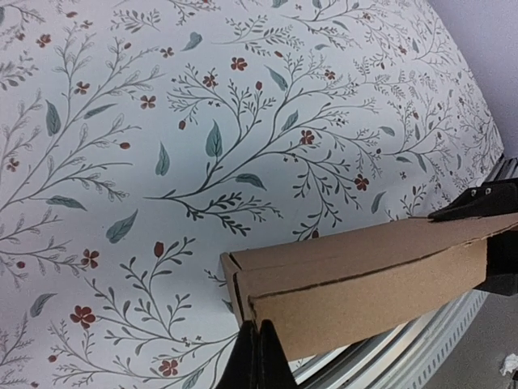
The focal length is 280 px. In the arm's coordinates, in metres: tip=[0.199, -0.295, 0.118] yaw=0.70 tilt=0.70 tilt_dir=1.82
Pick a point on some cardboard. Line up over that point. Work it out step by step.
Cardboard: at (332, 292)
Spot straight below the gripper: (204, 285)
Error right in the picture ≈ 0.045 m
Error up in the picture ≈ 0.009 m, after correcting for the viewing angle (in raw pixels, the point is below the landing spot)
Picture right, in the arm's axes = (cos(yaw), sin(yaw)) = (cos(0.70), sin(0.70)) = (0.765, 0.644)
Picture up, in the arm's axes = (-sin(yaw), cos(yaw)) = (-0.644, 0.765)
Move = error right × picture right + error up × picture up = 0.045 × (0.765, 0.644) + 0.009 × (-0.644, 0.765) = (0.029, 0.036) m
Goal = tip + move = (0.199, -0.295) + (0.029, 0.036) = (0.228, -0.259) m
Length of the move = √(0.029² + 0.036²) = 0.046 m
Already lined up (within 0.02 m)? 0.046 ≥ 0.02, so no
